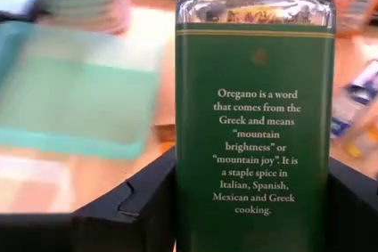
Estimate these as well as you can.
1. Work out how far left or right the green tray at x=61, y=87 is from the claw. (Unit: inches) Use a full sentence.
The side offset from the fingertips to the green tray at x=61, y=87 works out to 10.3 in left.
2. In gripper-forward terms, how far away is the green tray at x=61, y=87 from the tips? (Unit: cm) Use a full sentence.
Moving straight along its axis, the tool tip reaches the level of the green tray at x=61, y=87 after 35.5 cm.
